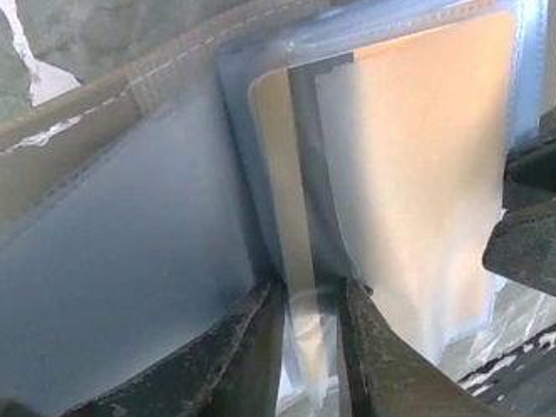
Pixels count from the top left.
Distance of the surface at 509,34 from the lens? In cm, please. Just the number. 13.5
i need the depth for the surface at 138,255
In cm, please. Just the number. 13.6
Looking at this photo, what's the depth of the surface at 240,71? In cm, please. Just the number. 12.0
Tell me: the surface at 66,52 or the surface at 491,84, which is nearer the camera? surface at 66,52
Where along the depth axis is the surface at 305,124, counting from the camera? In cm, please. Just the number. 13.1
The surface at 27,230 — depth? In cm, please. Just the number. 12.0
